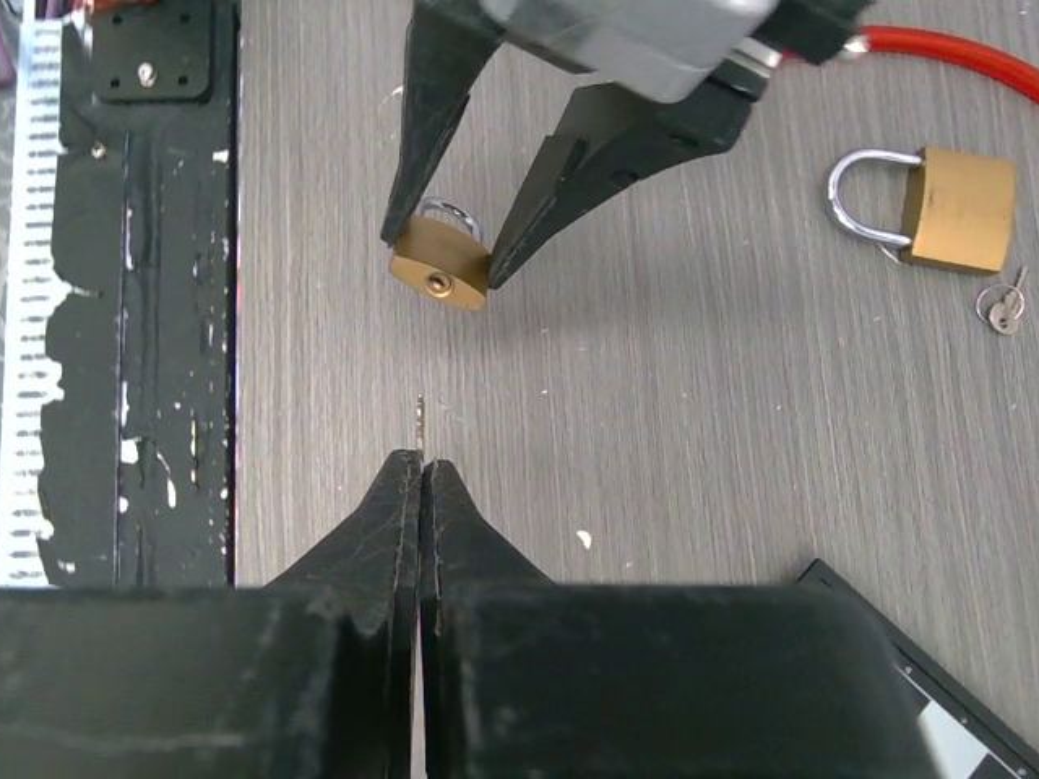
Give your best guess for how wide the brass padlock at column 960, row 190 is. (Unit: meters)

Just about 0.07 meters.

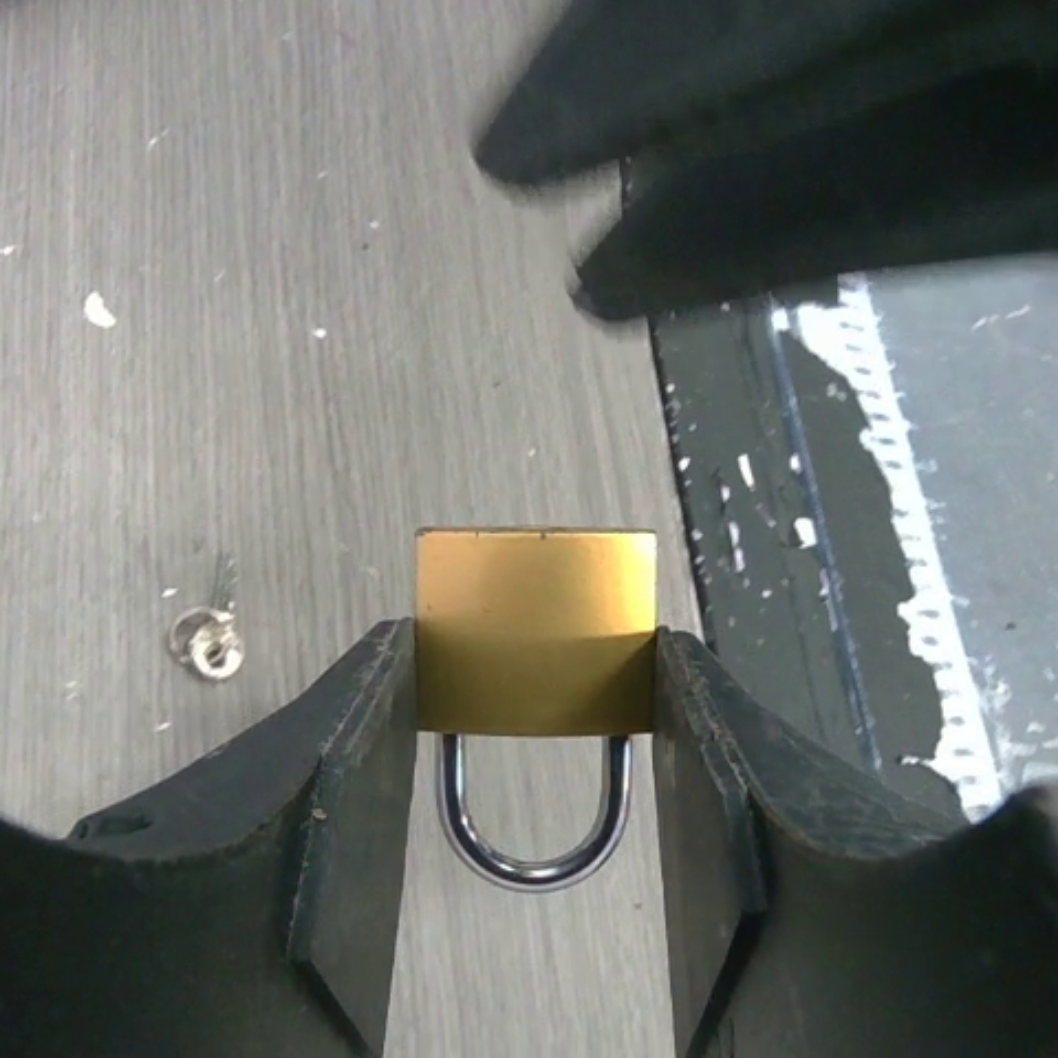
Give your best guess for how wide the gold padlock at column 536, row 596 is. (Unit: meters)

Just about 0.04 meters.

